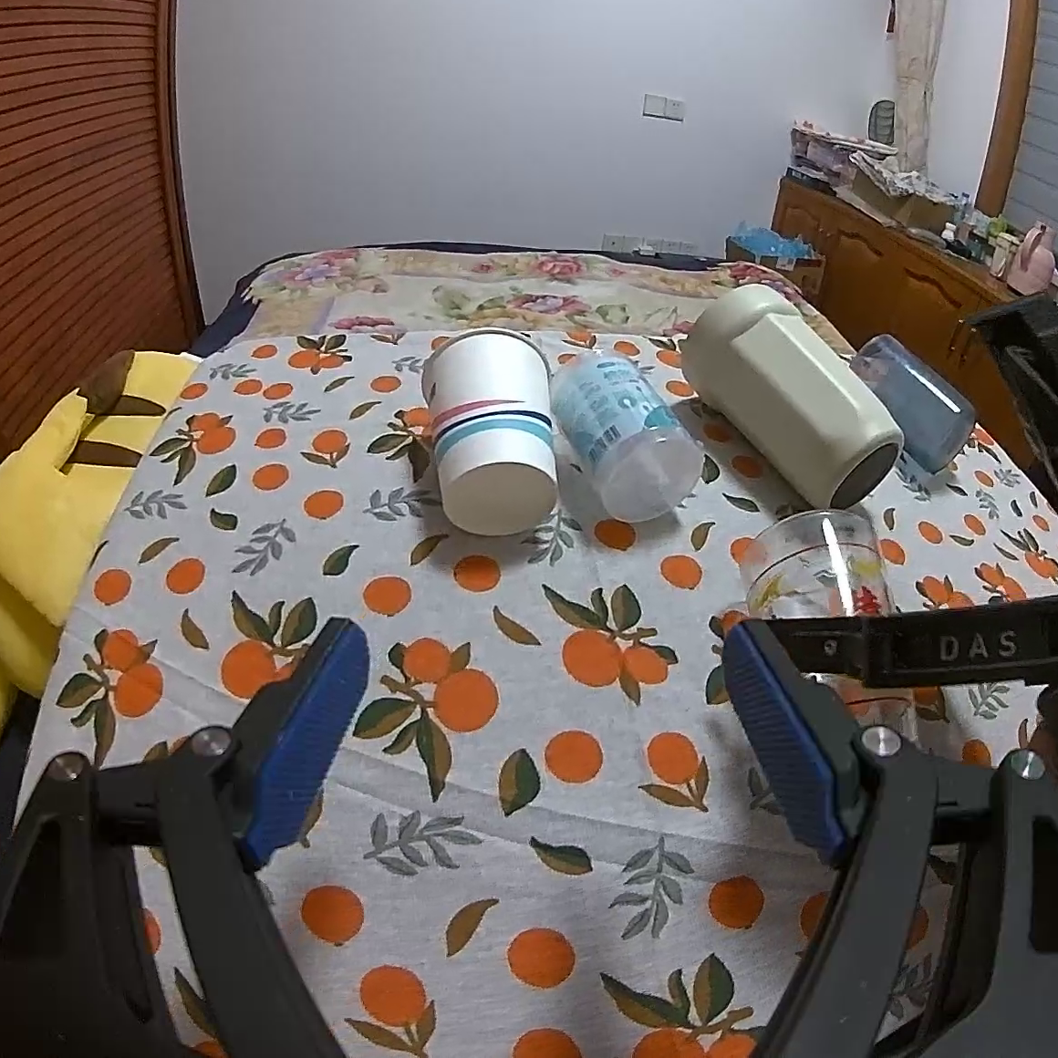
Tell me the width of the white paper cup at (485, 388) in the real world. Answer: In reality, the white paper cup at (485, 388) is 2 in wide.
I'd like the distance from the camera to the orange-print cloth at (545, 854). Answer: The distance between the lens and the orange-print cloth at (545, 854) is 6 in.
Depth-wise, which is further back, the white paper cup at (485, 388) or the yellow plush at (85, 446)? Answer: Out of the white paper cup at (485, 388) and the yellow plush at (85, 446), the one further from the camera is the yellow plush.
